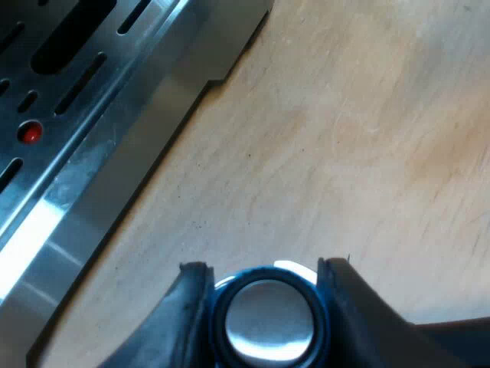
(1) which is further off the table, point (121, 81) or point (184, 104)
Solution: Of point (121, 81) and point (184, 104), point (121, 81) is higher.
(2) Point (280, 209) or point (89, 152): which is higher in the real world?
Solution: Of point (280, 209) and point (89, 152), point (89, 152) is higher.
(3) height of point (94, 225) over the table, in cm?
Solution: Point (94, 225) is 2.3 centimetres above the table.
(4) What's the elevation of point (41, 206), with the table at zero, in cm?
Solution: Measured up from the table, point (41, 206) is at 4.9 centimetres.
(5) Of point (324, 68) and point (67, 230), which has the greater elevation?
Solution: The one that's higher is point (67, 230).
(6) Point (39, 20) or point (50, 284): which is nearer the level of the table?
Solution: Of point (39, 20) and point (50, 284), point (50, 284) is lower.
